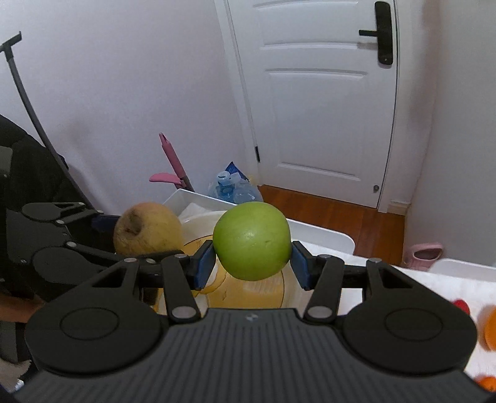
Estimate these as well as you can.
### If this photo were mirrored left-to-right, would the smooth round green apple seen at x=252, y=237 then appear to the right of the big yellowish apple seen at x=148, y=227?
no

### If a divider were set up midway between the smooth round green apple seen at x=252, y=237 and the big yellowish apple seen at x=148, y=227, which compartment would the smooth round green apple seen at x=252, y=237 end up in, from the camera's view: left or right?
right

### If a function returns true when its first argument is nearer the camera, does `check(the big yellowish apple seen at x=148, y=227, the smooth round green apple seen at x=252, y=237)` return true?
no

